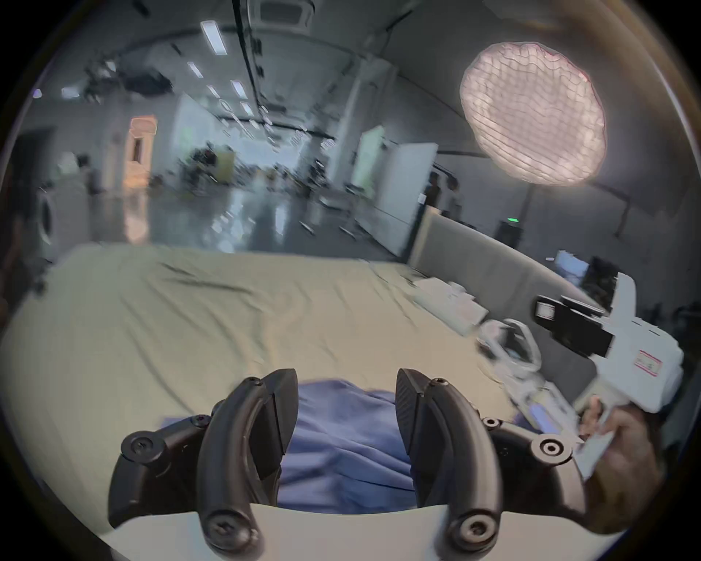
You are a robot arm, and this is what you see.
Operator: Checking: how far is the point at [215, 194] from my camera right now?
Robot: 4.44 m
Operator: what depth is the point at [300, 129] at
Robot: 5.48 m
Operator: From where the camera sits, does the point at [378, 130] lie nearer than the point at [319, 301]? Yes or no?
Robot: no
